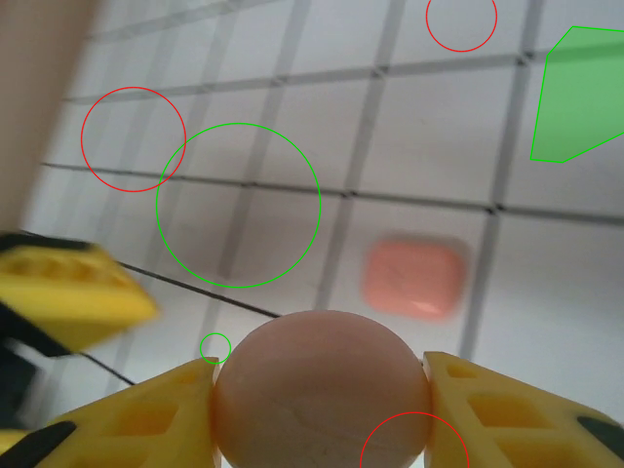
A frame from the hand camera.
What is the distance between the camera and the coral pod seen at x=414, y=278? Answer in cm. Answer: Depth: 22.3 centimetres.
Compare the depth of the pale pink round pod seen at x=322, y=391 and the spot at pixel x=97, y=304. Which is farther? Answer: The spot at pixel x=97, y=304 lies farther out.
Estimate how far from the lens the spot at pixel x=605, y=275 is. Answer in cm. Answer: Looks like 19.4 centimetres.
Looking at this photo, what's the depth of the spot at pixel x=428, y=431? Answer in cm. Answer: The camera is 8.1 centimetres from the spot at pixel x=428, y=431.
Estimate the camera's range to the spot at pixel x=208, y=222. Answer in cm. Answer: 35.2 centimetres from the camera.
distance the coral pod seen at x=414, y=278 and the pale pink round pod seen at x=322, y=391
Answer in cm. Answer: They're about 16.1 centimetres apart.
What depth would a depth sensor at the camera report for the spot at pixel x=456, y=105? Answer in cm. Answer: Roughly 25.6 centimetres.
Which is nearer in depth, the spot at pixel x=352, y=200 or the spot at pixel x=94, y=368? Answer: The spot at pixel x=352, y=200 is closest.
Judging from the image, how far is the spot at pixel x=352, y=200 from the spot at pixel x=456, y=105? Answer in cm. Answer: They're about 9.4 centimetres apart.
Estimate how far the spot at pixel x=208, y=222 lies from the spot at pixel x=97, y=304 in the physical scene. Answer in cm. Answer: roughly 20.8 centimetres
